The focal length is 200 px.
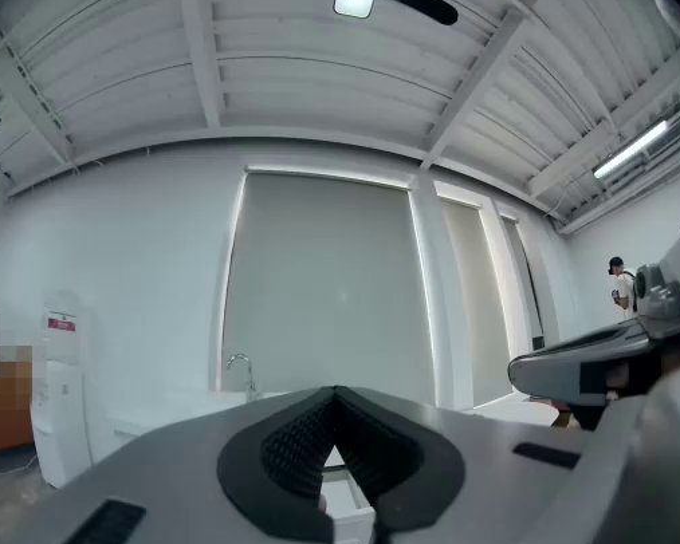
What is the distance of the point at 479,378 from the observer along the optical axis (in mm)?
1429

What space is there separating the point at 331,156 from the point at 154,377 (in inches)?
80.83

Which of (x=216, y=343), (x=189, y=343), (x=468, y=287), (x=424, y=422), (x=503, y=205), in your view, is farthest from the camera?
(x=503, y=205)

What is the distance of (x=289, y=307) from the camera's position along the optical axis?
1305mm

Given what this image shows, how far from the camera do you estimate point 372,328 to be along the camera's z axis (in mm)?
1382

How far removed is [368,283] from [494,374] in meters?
1.485

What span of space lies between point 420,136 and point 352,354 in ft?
6.614

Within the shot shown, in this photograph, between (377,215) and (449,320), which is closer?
(449,320)

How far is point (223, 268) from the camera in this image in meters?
1.223

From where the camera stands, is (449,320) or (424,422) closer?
(424,422)

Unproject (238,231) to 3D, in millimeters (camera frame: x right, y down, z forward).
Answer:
(-756, -317, 1414)

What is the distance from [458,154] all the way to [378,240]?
1.355 meters

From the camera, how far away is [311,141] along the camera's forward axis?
1.664 m

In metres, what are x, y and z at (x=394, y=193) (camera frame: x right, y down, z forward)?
(0.532, -0.768, 1.899)

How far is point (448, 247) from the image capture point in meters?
1.626

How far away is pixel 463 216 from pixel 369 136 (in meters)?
1.327

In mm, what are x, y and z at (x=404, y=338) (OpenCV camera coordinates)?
(479, 485, 1411)

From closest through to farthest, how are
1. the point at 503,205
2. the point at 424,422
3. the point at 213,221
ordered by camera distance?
the point at 424,422
the point at 213,221
the point at 503,205

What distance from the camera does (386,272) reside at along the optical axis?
1.568 metres

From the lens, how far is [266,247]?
1.418m

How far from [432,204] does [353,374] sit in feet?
5.268

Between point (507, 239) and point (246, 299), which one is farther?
point (507, 239)

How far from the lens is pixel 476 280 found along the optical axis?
178.5 centimetres
